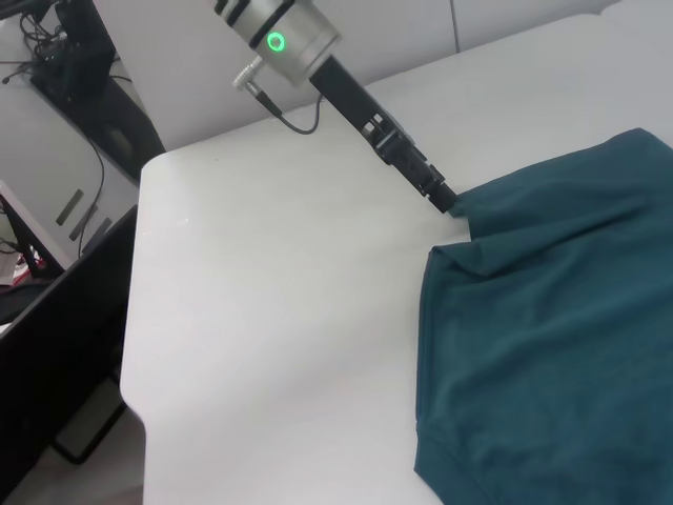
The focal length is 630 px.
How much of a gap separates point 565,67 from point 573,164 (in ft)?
0.65

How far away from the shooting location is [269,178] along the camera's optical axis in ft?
2.28

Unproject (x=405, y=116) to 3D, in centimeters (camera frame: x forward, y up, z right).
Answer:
(72.1, 15.6, 7.1)

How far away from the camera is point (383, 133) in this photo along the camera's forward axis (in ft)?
1.51

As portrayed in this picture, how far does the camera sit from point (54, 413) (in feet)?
2.35

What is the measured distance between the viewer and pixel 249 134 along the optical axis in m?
0.79

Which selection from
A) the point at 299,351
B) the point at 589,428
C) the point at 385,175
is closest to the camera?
the point at 589,428

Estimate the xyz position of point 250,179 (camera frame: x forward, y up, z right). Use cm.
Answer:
(70.4, 8.3, -10.1)

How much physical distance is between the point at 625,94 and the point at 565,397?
37.5cm

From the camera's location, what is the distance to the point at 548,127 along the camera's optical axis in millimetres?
627

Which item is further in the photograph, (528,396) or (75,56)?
(75,56)

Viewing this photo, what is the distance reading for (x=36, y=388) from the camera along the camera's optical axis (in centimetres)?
68.2

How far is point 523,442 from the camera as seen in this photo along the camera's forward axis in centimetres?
37.9

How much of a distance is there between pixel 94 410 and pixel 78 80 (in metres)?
1.07

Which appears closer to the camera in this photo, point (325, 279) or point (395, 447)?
point (395, 447)

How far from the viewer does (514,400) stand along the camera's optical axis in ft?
1.31

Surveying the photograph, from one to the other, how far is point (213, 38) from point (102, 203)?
3.622 feet

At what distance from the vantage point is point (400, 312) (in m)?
0.49

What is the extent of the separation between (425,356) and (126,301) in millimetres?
440

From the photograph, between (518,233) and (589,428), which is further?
(518,233)

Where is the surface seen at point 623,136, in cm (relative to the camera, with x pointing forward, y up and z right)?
(57.5, 10.6, 25.1)

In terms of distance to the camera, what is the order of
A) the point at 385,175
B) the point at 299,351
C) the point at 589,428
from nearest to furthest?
the point at 589,428 < the point at 299,351 < the point at 385,175

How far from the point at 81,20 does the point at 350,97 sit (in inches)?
47.49
